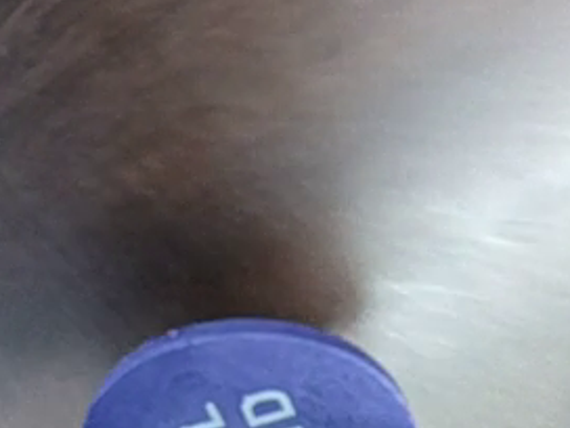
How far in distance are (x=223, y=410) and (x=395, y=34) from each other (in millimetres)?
55

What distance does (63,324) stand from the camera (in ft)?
0.366

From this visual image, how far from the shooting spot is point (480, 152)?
0.343 feet

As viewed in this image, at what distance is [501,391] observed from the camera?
0.413ft

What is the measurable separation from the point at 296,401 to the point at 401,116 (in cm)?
4.3

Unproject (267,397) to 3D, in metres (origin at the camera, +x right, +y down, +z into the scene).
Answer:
(-0.002, 0.022, 0.084)

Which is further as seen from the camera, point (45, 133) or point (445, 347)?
point (445, 347)

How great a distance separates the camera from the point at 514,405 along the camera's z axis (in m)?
0.128

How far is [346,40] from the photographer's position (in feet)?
0.313

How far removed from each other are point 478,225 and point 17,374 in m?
0.081

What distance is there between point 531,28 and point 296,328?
0.179 feet

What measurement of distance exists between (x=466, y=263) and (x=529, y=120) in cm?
2.5

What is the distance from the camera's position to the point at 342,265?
111 millimetres

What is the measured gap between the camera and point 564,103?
0.102m

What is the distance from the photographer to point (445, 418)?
0.417ft

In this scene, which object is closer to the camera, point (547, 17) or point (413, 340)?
point (547, 17)

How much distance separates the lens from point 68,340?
11.3 centimetres

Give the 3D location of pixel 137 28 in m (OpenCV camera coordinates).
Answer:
(-0.020, -0.025, 0.092)

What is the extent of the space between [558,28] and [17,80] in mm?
79

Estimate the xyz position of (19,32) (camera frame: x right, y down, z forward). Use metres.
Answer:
(-0.037, -0.025, 0.091)
